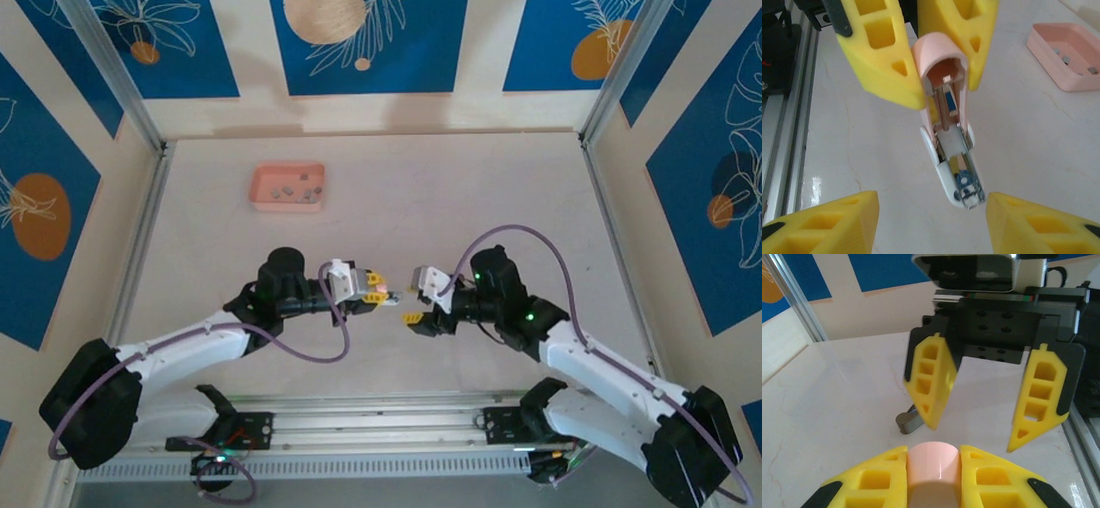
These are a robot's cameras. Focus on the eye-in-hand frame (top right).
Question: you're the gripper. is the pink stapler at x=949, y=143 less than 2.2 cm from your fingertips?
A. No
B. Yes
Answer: A

